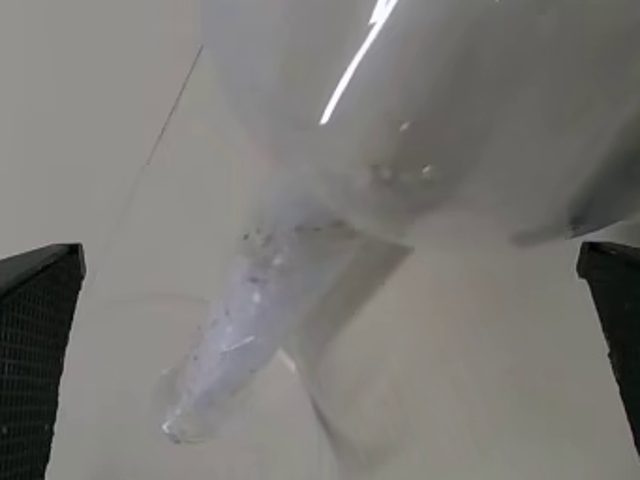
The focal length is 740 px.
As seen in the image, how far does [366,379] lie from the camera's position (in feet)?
0.544

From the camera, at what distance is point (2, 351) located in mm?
71

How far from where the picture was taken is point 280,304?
143 mm

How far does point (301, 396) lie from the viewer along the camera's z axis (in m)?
0.185

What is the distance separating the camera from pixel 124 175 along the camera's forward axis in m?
0.264

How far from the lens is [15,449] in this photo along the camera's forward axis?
2.94 inches

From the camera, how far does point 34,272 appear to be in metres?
0.083

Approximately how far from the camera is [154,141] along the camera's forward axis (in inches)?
9.61
